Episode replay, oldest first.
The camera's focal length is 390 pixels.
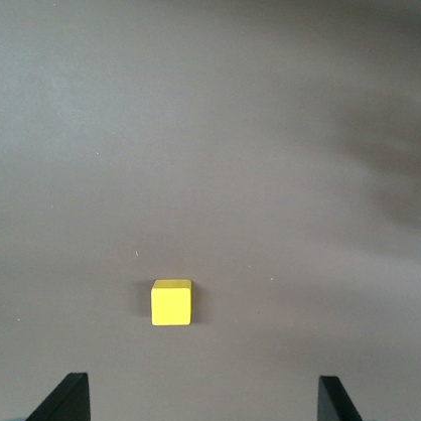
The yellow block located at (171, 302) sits 34.5 cm from the gripper's fingertips.
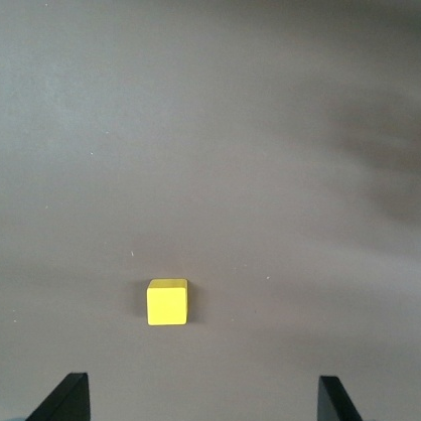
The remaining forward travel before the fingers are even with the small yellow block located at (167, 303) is 33.4 cm.
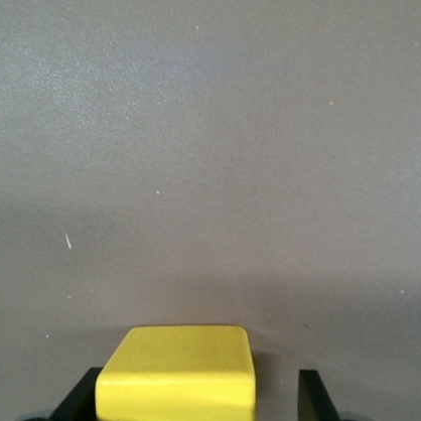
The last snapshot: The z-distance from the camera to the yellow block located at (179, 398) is 11.9 cm.
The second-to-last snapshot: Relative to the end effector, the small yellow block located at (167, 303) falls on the left.
